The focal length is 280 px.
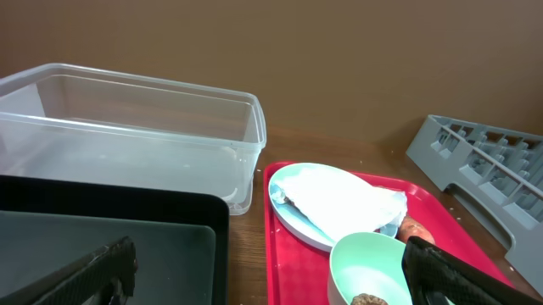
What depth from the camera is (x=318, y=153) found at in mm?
546

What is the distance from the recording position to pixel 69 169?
0.304 meters

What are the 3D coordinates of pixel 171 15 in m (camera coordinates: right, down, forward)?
(-0.185, -0.255, 0.504)

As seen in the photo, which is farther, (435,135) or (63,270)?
(435,135)

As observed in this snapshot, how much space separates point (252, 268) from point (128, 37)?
482 mm

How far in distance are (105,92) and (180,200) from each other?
0.827ft

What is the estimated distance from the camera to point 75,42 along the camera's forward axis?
1.689 feet

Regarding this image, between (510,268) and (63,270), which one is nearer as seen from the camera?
(63,270)

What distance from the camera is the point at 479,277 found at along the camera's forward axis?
65mm

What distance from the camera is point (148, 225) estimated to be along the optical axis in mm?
307

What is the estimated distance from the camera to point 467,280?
65 mm

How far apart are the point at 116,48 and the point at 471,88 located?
748 mm

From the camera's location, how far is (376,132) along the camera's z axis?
25.53 inches

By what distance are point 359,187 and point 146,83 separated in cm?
37.3

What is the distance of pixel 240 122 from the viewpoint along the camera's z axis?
480mm

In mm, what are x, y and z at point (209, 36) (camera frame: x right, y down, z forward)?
(-120, -226, 526)

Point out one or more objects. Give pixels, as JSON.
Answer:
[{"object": "tub", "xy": [128, 127]}]

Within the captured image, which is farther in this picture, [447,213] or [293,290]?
[447,213]
